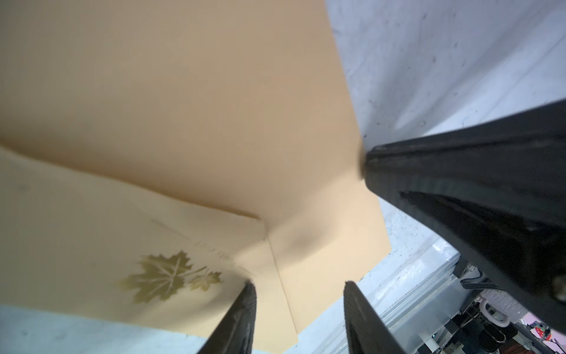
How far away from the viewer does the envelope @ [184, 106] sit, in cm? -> About 4.8 cm.
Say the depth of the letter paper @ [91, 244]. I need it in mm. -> About 56 mm.
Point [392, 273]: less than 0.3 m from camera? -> Yes.
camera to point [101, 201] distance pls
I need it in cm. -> About 5.2 cm.
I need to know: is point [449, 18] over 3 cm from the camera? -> Yes.
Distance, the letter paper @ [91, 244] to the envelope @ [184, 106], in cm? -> About 4.6 cm.
